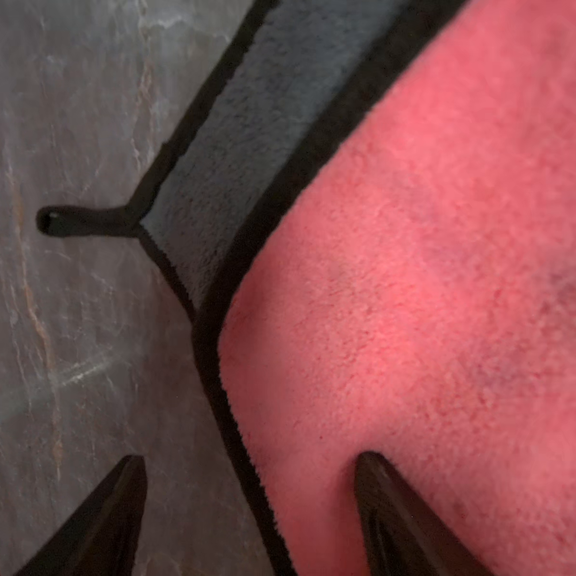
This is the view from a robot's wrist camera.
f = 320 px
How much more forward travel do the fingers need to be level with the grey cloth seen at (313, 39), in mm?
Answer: 38 mm
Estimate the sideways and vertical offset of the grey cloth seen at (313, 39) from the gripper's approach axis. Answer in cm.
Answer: 1.6 cm to the right; 10.4 cm up
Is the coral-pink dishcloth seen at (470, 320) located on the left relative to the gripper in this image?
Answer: No
